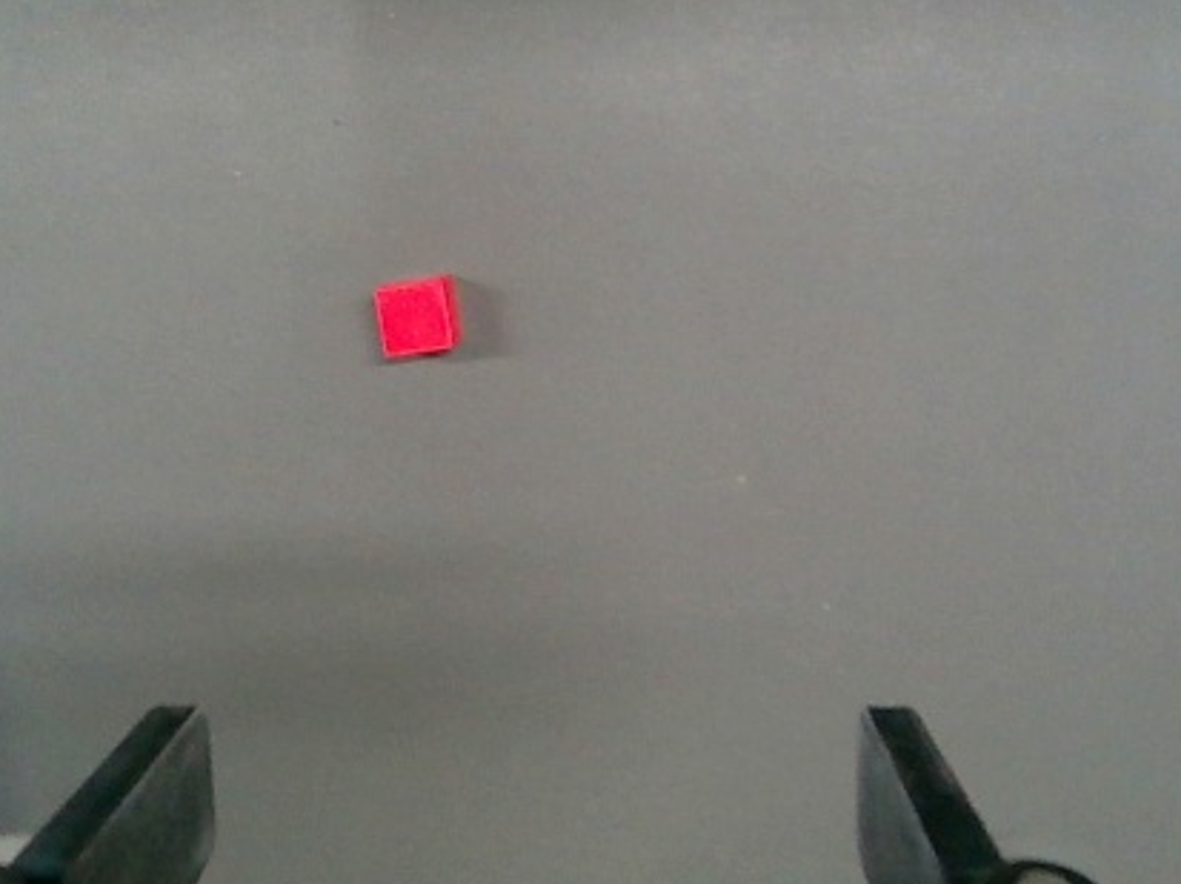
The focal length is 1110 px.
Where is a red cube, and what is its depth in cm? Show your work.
Position in the image: (416, 318)
Opposite edges: (375, 325), (463, 311)
Span in the image = sqrt((463 - 375)^2 + (325 - 311)^2) = 89 px
Real span ≈ 4.5 cm
Depth = focal length * real span / span in the image = 1110 * 4.5 / 89 = 56.1 cm
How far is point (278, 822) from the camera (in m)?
0.640
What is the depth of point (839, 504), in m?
0.605
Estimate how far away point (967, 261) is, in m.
0.585
